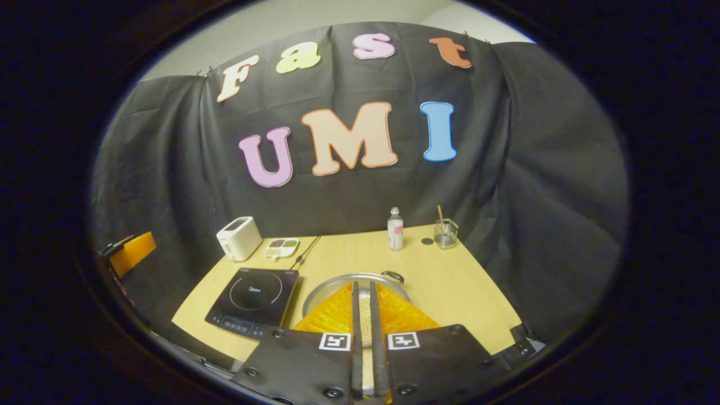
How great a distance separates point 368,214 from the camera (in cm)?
86.0

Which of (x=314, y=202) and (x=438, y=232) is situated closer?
(x=438, y=232)

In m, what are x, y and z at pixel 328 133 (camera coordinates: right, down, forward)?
(-0.136, -0.354, 0.702)

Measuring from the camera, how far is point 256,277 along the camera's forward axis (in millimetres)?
526

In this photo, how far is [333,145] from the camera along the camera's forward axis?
726mm

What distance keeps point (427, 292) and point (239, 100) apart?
129.4 cm

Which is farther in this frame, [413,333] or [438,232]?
[438,232]

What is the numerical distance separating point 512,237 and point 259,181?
137.9cm

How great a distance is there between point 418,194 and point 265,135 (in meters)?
0.799

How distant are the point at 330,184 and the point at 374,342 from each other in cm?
77.3

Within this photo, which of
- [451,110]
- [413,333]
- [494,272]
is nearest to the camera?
[413,333]

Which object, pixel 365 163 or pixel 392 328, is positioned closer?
pixel 392 328

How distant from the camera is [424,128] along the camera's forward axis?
26.95 inches

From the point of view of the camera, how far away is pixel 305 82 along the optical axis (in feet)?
1.989

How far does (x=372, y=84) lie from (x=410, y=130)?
29.0cm

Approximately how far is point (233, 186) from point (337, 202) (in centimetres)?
60.7

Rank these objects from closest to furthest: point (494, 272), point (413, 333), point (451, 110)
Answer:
point (413, 333)
point (451, 110)
point (494, 272)

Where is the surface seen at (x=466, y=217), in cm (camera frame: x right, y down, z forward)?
(57.8, 6.4, 86.8)

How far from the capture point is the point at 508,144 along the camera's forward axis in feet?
2.044

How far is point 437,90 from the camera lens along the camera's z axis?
0.593 metres

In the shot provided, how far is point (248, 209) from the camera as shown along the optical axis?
866mm

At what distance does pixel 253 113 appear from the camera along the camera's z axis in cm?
66.5

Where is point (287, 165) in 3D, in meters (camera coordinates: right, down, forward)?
(-0.339, -0.218, 0.771)
